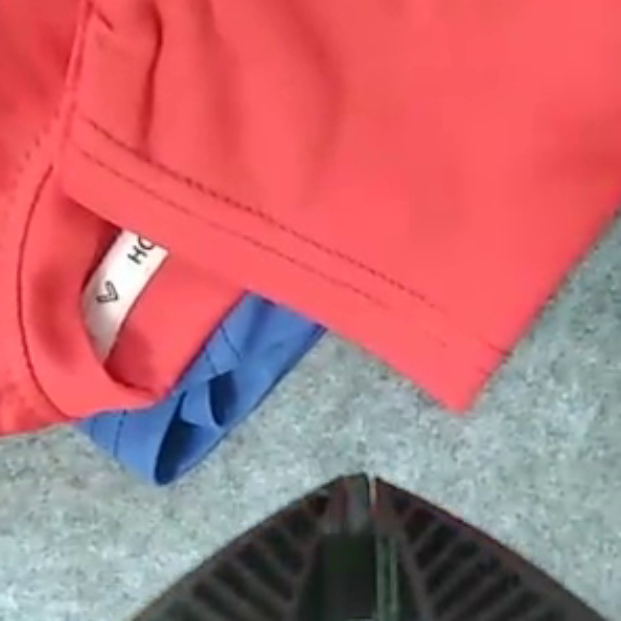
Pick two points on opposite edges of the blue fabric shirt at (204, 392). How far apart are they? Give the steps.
Actual span: about 5.3 cm
Edge pixels: (118, 458), (302, 319)
Span in the image = sqrt((302 - 118)^2 + (458 - 319)^2) = 231 px
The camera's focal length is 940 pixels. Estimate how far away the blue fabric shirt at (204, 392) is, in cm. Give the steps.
Distance = focal length * actual span / span in the image = 940 * 5.3 / 231 = 21.6 cm
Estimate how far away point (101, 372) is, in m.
0.196
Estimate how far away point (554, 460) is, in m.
0.221
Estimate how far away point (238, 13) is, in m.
0.164
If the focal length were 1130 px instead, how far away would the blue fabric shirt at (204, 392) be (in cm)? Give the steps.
Distance = focal length * actual span / span in the image = 1130 * 5.3 / 231 = 25.9 cm
